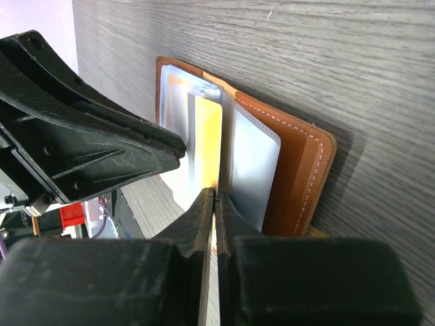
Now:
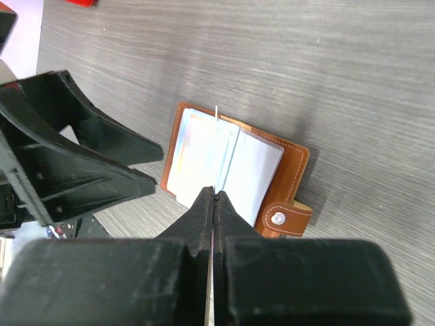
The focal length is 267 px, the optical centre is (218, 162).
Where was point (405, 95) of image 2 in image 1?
out of view
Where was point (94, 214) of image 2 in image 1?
[122, 190]
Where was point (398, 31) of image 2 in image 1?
out of view
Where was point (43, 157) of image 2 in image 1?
moved
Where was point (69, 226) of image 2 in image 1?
[106, 200]
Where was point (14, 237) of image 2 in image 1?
[87, 199]
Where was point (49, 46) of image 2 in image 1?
[77, 8]
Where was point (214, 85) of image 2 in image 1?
[195, 23]
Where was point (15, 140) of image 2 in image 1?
moved
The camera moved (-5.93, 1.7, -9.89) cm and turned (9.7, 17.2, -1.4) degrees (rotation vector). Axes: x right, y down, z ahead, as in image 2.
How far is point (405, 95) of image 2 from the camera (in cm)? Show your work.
Match in image 1: out of view, so can't triangulate
Depth: about 16.6 cm
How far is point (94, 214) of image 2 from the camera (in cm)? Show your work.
Match in image 1: (122, 190)
Lens distortion: small
Without the rotation = (122, 190) rotated by (-9.7, -17.2, 1.4) degrees = (9, 243)
Disparity in x = 9 - 94 = -85 px
Pixels from centre = 9 - 218 = -209 px
Depth = (focal length * move right - pixels from centre * move ahead) / disparity = (267 * (-5.93) - (-209) * (-9.89)) / (-85) = (-1583.31 - 2067.01) / (-85) = -3650.32 / (-85) = 42.9 cm
